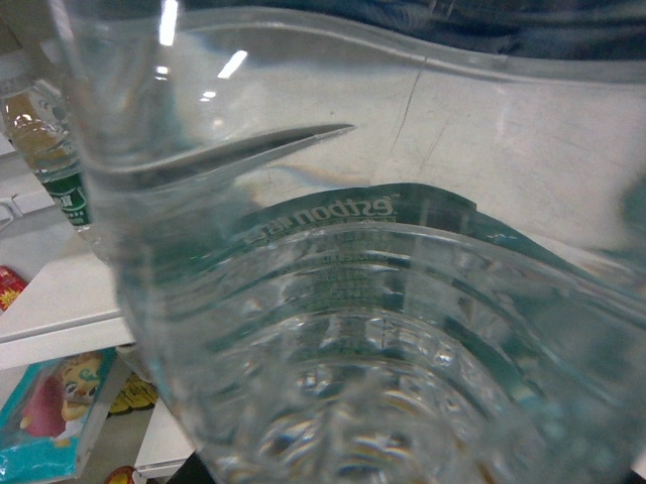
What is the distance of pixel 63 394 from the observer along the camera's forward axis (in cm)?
61.0

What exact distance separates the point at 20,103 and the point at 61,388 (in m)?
0.45

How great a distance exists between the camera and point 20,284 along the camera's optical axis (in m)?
0.79

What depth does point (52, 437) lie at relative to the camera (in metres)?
0.56

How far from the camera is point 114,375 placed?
0.68m

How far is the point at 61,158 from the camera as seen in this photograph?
1.286ft

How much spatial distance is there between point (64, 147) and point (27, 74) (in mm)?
69

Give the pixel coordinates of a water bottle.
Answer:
[384, 334]

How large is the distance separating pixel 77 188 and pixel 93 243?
0.07 m

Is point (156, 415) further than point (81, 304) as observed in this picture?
Yes

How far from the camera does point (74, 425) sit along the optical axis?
57.0cm

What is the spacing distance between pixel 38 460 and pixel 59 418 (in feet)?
0.18

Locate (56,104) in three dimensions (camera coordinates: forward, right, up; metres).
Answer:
(0.374, -0.255, 0.138)

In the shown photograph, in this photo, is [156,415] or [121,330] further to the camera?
[156,415]

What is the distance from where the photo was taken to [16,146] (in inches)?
15.35

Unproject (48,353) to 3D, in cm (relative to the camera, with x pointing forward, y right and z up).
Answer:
(41.5, -29.0, -10.5)

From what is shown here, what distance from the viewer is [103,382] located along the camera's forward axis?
64.2 centimetres
